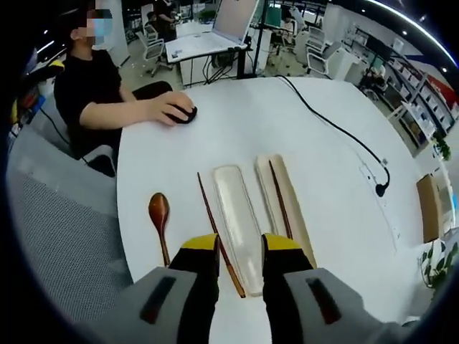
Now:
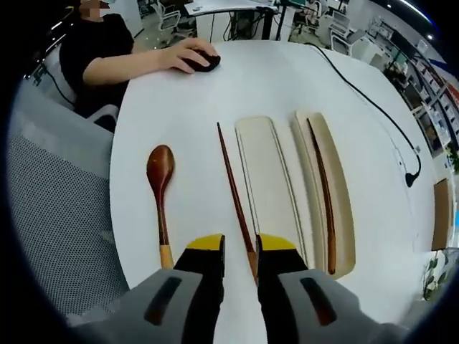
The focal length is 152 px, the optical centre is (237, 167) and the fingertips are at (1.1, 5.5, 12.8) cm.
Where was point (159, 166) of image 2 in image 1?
[158, 209]
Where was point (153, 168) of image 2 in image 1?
[153, 210]
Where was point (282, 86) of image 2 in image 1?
[249, 132]
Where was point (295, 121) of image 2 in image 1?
[259, 165]
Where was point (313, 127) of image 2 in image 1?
[274, 167]
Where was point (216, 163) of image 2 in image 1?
[199, 206]
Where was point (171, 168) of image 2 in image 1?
[167, 210]
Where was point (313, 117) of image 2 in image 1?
[274, 159]
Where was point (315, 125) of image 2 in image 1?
[276, 166]
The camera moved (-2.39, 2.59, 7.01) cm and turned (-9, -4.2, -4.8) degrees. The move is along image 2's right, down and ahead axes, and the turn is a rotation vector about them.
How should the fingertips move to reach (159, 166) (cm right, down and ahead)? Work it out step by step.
Same point in image 1: (158, 209)
Lens distortion: too large to triangulate
Estimated depth ≈ 17.3 cm
Right of the camera ≈ -9.7 cm
Down from the camera ≈ -0.2 cm
From the fingertips = (right, down, depth) - fingertips = (-9.7, -0.2, 17.3) - (1.1, 5.5, 12.8) = (-10.8, -5.7, 4.5) cm
Would the fingertips close on that exact spot? no
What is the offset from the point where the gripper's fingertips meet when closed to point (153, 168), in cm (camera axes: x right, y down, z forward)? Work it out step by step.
Same point in image 1: (153, 210)
Lens distortion: too large to triangulate
Estimated depth ≈ 17.2 cm
Right of the camera ≈ -10.7 cm
Down from the camera ≈ 0.0 cm
From the fingertips = (right, down, depth) - fingertips = (-10.7, 0.0, 17.2) - (1.1, 5.5, 12.8) = (-11.8, -5.5, 4.4) cm
Would the fingertips close on that exact spot? no
